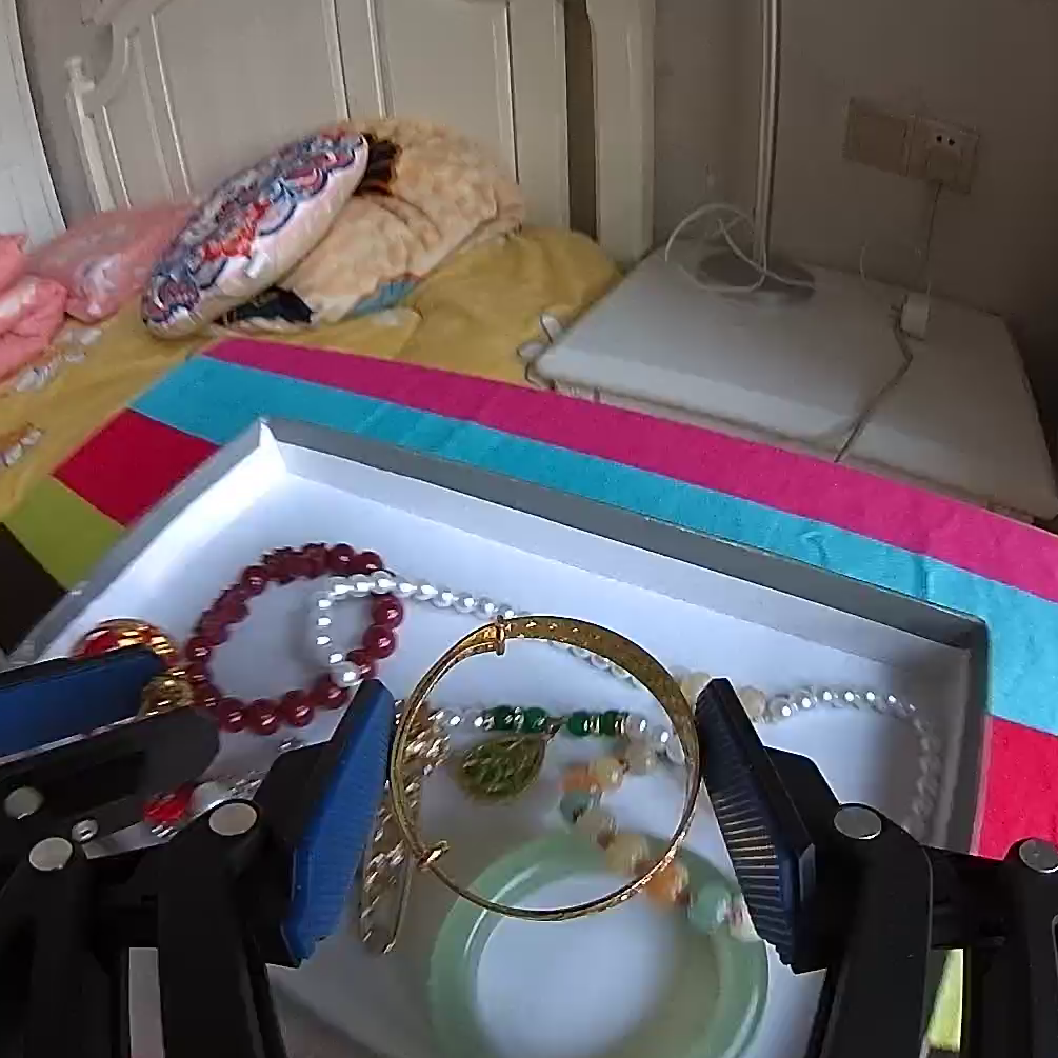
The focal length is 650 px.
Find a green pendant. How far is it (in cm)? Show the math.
Pixel: (495, 769)
Edge pixels: (453, 772), (541, 764)
Span in the image = √((541 − 453)² + (772 − 764)²) = 88 px
Real span ≈ 2.5 cm
Distance = focal length × real span / span in the image = 650 × 2.5 / 88 = 18.5 cm
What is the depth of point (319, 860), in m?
0.08
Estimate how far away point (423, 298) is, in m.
0.77
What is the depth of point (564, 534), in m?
0.22
